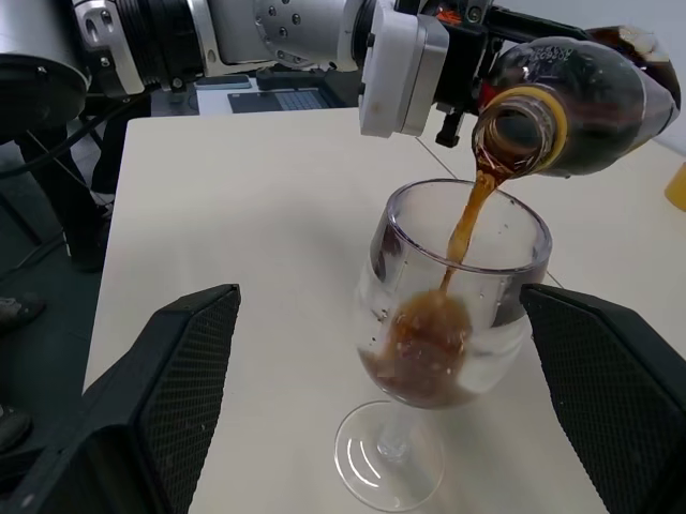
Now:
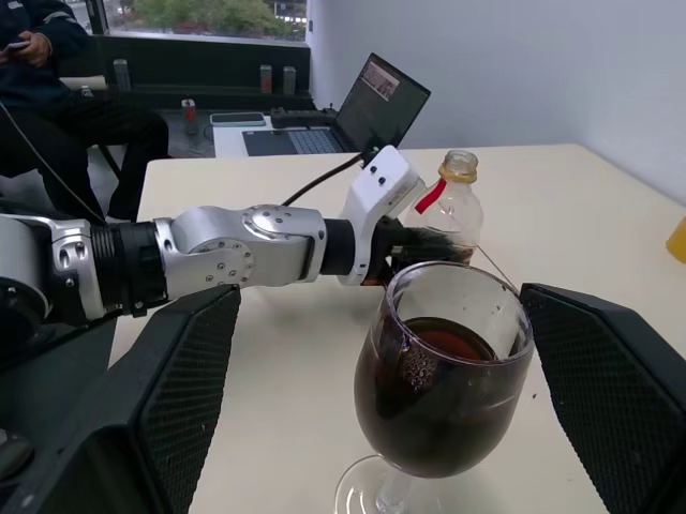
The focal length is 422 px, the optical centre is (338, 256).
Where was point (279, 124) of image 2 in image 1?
[265, 86]
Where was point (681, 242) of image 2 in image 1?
[680, 189]
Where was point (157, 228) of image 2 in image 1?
moved
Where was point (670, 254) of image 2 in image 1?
[668, 201]
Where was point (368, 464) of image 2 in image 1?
[366, 410]
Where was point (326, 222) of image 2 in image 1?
moved
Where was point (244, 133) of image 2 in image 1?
[230, 95]
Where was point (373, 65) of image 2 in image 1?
hidden
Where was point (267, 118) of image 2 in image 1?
[253, 80]
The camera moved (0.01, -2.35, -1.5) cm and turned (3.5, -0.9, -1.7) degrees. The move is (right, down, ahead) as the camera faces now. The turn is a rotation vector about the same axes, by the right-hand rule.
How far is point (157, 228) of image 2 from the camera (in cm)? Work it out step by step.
Same point in image 1: it moved, so can't triangulate
Depth by eye ≈ 29.4 cm
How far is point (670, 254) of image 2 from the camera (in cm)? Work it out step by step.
Same point in image 1: (668, 201)
Lens distortion: small
With the camera's turn undone = (668, 201) rotated by (-3.5, 0.9, 1.7) degrees = (678, 236)
Disparity in y = 236 - 254 = -18 px
Pixels from centre = 236 - 256 = -20 px
Depth = (focal length × move down - pixels from centre × move ahead) / disparity = (422 × (-2.35) - (-20) × (-1.5)) / (-18) = (-991.7 - 30) / (-18) = -1021.7 / (-18) = 56.8 cm
